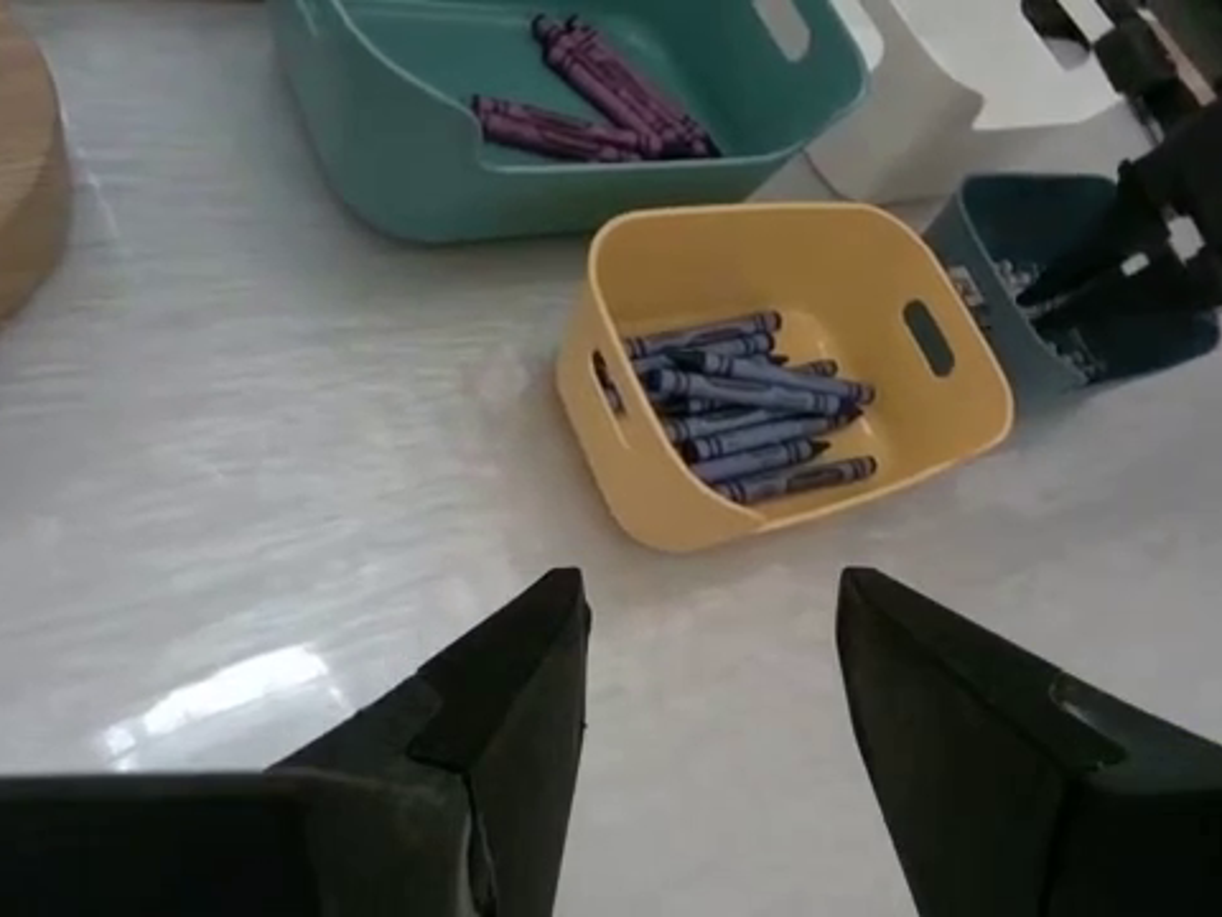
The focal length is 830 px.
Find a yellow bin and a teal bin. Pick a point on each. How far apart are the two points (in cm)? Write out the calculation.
Yellow bin: pixel (795, 370), depth: about 33.9 cm
Teal bin: pixel (454, 154), depth: about 24.6 cm
Offset across the image: about 13.2 cm
Depth offset = 33.9 - 24.6 = 9.3 cm
Total distance = sqrt(offset across the image^2 + depth offset^2) = sqrt(13.2^2 + 9.3^2) = 16.1 cm
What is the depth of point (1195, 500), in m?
0.451
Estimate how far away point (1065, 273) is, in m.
0.385
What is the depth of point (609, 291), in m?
0.284
